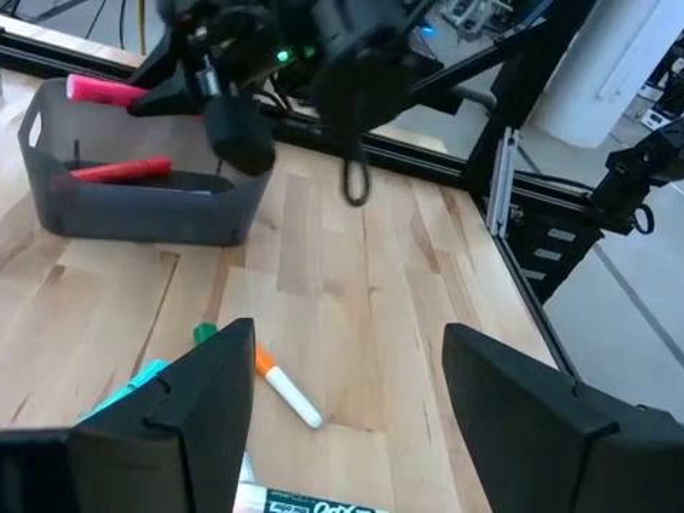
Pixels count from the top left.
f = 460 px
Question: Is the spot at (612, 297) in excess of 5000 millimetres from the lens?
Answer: no

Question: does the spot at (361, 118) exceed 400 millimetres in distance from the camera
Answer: no

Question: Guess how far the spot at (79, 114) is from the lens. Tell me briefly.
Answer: Looks like 425 millimetres.

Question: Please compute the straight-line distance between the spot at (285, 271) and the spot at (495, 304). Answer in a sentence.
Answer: My estimate is 226 millimetres.

